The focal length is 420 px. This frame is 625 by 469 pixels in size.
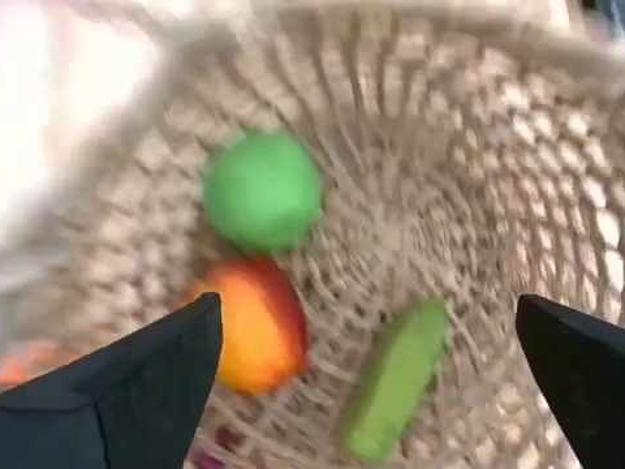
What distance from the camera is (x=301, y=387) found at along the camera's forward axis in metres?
0.308

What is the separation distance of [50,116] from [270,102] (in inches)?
7.05

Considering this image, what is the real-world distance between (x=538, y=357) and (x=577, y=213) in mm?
238

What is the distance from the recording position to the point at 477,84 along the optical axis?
0.931 ft

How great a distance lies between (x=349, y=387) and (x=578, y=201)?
20.9 centimetres

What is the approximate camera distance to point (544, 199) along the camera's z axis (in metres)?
0.311

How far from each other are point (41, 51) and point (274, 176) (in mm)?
245

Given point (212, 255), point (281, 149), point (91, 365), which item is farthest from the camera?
point (212, 255)

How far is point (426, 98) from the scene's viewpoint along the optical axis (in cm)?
33.2

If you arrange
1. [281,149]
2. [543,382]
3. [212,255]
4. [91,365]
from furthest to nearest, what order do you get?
[212,255] > [281,149] > [543,382] > [91,365]

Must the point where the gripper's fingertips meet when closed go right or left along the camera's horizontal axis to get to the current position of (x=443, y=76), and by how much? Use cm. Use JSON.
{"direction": "right", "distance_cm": 7.6}

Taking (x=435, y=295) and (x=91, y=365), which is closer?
(x=91, y=365)

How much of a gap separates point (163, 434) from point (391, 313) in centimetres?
26.3

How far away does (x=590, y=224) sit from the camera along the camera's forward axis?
0.278 metres

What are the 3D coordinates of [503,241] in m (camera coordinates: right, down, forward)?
(0.163, 0.006, 0.352)

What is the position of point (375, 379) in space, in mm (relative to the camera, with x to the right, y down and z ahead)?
(43, 99, 285)

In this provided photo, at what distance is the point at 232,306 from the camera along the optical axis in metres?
0.244

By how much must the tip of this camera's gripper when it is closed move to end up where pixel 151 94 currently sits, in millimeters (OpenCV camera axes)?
(-72, -67, 41)

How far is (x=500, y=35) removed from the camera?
0.139 metres

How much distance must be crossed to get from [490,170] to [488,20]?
0.232m

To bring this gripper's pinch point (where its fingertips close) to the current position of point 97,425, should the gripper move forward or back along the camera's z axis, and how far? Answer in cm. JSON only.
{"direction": "back", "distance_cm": 4.8}

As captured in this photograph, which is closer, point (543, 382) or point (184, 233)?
point (543, 382)

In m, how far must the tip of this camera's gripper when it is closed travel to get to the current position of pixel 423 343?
0.201

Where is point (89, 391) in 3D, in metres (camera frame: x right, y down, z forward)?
(-0.032, 0.022, 0.062)

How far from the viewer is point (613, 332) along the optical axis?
78 mm

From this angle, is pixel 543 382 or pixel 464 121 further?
pixel 464 121

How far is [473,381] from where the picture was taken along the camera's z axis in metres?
0.331
